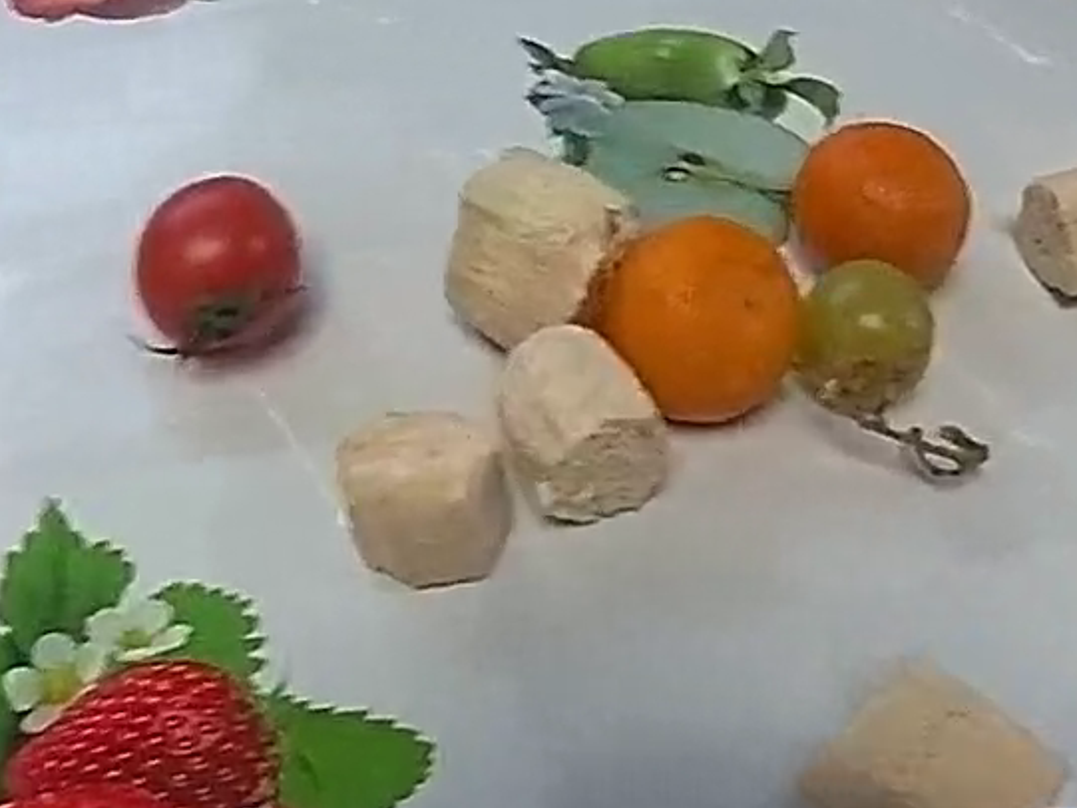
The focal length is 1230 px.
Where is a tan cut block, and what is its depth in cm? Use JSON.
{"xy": [419, 480], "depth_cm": 18.0}
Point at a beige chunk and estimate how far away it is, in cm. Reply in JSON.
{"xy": [928, 777], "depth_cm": 15.2}
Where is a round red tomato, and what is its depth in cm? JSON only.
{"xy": [219, 255], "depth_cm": 19.8}
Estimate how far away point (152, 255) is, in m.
0.20
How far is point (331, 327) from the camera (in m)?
0.22
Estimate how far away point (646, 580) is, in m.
0.20
